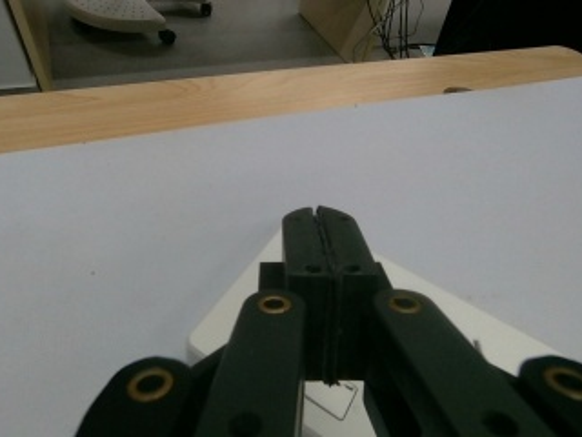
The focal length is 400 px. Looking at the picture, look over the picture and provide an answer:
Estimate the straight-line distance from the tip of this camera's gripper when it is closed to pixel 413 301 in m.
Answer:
0.045

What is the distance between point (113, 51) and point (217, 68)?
410mm

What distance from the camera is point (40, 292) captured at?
0.176 meters

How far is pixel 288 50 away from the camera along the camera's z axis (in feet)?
5.624

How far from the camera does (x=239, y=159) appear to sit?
255mm

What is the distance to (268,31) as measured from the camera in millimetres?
1800

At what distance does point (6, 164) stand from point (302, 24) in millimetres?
1920

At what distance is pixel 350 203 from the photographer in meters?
0.244

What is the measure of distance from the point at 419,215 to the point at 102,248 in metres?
0.182

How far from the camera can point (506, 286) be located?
21.9 cm

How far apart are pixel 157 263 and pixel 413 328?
156 mm

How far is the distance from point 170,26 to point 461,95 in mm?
1683

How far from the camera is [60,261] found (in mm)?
188

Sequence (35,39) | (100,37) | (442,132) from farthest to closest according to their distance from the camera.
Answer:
(100,37) > (35,39) > (442,132)

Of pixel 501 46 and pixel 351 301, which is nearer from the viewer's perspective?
pixel 351 301

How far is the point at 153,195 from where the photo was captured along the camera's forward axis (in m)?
0.224

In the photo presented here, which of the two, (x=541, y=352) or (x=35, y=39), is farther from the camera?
(x=35, y=39)

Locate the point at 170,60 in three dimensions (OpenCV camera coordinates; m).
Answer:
(-0.473, -0.614, 1.518)

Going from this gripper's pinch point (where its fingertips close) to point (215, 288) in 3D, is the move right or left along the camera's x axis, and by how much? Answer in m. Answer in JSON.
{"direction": "left", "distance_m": 0.042}

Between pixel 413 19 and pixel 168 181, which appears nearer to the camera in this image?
pixel 168 181

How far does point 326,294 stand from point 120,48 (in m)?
1.741

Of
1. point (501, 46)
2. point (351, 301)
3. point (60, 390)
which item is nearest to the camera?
point (351, 301)

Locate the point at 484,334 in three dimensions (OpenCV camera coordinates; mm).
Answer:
(82, 49, 170)

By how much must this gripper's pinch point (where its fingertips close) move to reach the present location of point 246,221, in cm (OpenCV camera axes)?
(-3.0, -0.6, 10.9)

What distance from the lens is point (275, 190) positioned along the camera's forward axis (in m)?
0.242

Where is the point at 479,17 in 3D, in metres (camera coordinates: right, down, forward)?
(0.581, -0.622, 1.238)

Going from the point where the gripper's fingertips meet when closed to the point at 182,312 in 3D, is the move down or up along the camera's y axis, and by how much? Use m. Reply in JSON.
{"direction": "down", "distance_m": 0.036}
